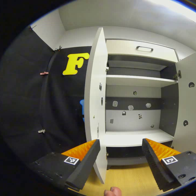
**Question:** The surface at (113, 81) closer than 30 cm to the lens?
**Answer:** nope

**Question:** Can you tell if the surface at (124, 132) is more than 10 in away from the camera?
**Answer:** yep

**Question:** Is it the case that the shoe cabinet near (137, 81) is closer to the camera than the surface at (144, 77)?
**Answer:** nope

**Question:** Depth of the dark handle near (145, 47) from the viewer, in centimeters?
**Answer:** 39.0 cm

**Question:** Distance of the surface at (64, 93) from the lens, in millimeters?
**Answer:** 838 mm

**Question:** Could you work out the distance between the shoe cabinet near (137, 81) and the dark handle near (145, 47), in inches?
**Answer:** 10.3 in

